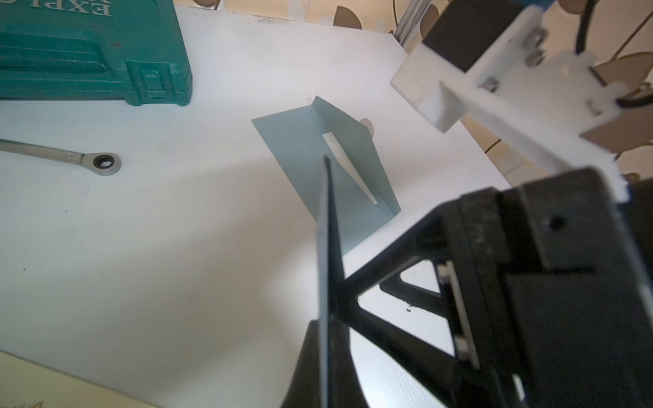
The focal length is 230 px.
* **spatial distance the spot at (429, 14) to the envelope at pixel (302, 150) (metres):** 0.591
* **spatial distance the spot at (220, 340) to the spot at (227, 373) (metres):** 0.024
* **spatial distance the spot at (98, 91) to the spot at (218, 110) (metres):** 0.117
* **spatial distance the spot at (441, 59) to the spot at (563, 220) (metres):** 0.094
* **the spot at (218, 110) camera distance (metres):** 0.309
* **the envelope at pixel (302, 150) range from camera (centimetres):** 32.7
